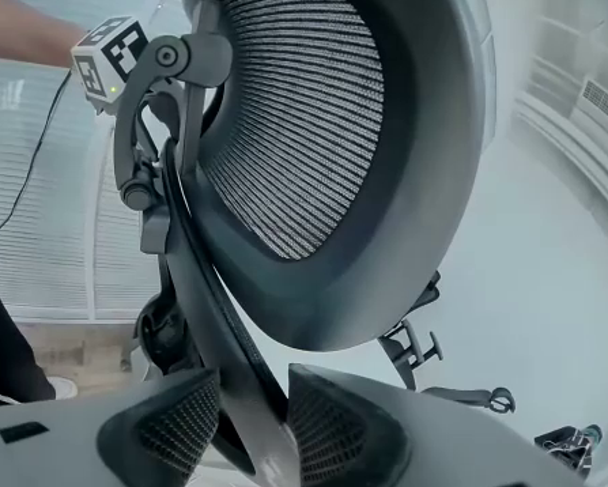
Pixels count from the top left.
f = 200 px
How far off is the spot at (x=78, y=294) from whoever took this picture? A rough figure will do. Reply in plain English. I'd estimate 51 centimetres.
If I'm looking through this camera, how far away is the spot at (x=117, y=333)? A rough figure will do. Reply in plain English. 68 centimetres, roughly.
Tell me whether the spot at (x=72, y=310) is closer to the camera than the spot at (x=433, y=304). Yes
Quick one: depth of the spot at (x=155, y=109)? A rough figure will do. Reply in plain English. I'd say 23 centimetres.
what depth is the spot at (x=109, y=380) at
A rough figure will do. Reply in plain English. The camera is 52 centimetres from the spot at (x=109, y=380).
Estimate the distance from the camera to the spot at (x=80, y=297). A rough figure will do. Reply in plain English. Roughly 52 centimetres from the viewpoint.
